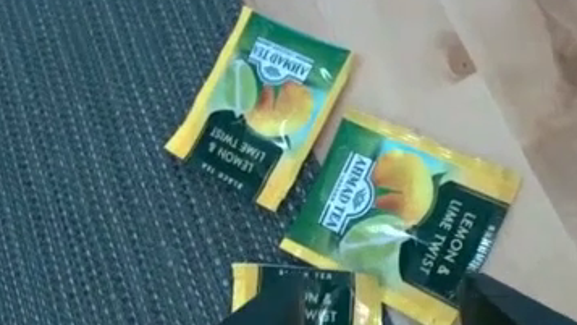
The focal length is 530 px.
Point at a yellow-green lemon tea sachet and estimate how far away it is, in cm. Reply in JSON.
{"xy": [404, 207], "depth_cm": 20.6}
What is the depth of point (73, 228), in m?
0.266
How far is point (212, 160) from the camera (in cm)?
23.6
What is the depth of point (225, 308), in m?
0.230
